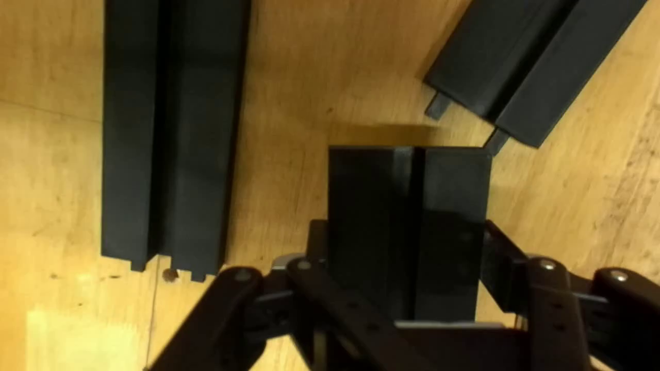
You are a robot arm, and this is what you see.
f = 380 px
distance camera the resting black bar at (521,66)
176 millimetres
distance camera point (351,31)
186 millimetres
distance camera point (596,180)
200 millimetres
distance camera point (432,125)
196 millimetres
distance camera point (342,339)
88 millimetres
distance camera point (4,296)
231 millimetres
